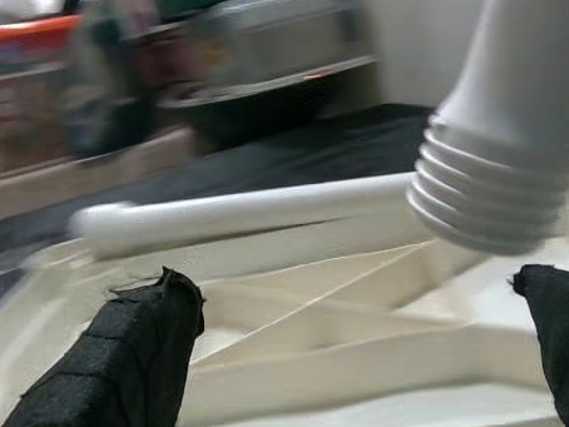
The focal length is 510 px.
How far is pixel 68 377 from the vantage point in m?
0.067

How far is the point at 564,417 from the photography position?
7.8cm

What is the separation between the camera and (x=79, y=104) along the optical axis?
3.422ft

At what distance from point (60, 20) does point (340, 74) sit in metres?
0.542

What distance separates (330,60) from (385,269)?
2.247ft

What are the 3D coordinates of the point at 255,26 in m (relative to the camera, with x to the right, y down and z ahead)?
(-0.046, -0.303, 0.851)

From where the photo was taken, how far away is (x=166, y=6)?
907 mm

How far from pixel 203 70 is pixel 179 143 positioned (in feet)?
0.598

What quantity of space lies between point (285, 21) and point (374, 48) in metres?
0.178

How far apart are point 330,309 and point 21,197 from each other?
913mm

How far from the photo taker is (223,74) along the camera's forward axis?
3.059 ft

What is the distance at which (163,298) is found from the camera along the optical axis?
8.7 cm

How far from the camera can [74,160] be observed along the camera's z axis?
3.456 ft

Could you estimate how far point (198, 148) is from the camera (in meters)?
1.011

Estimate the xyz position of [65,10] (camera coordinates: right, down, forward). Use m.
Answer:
(-0.442, -0.411, 1.093)

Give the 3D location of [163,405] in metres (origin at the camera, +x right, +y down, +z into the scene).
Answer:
(-0.020, 0.031, 0.082)

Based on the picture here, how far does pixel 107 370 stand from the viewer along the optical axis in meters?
0.067
